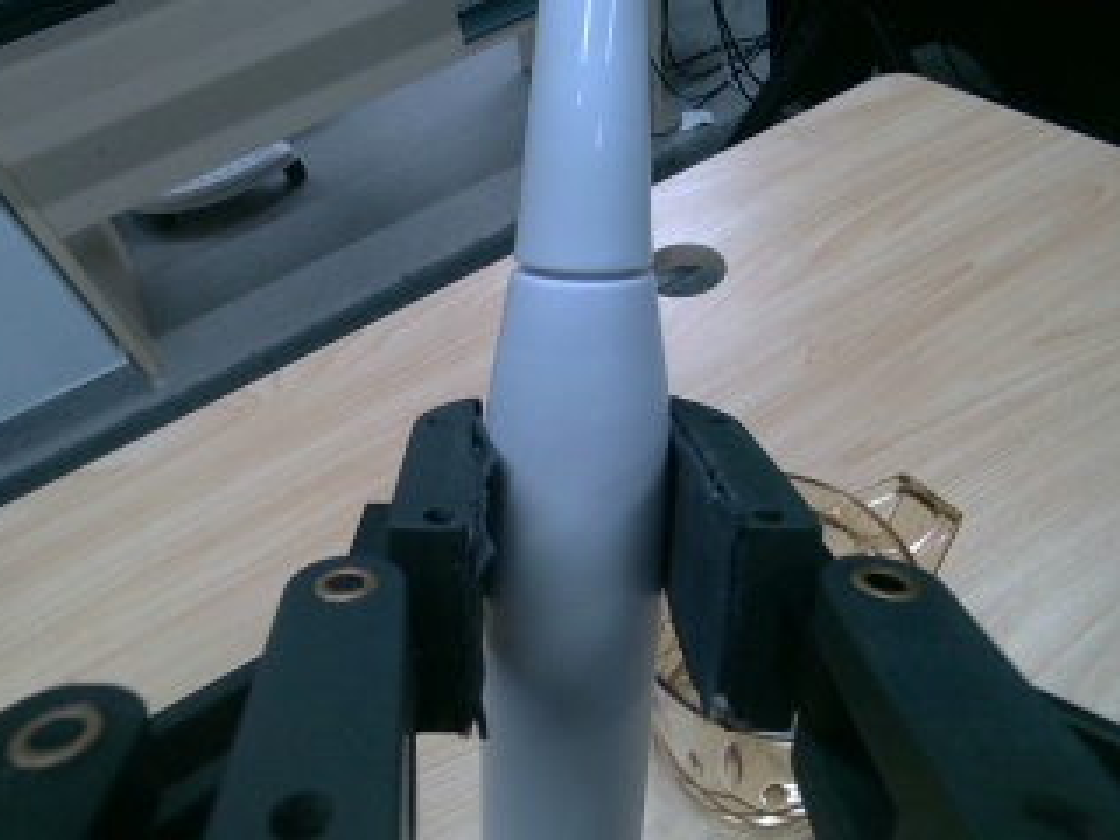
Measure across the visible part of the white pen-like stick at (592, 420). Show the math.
True size ≈ 2.1 cm
Opposite edges: (491, 419), (666, 421)
Size in the image = √((666 - 491)² + (421 - 419)²) = 175 px
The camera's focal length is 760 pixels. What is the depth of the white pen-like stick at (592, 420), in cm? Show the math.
Depth = focal length · true size / size in the image = 760 · 2.1 / 175 = 9.1 cm
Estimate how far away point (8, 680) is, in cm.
35.3
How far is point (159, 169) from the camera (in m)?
1.283
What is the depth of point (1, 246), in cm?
122.4
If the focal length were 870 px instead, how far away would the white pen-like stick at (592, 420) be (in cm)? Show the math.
Depth = focal length · true size / size in the image = 870 · 2.1 / 175 = 10.4 cm
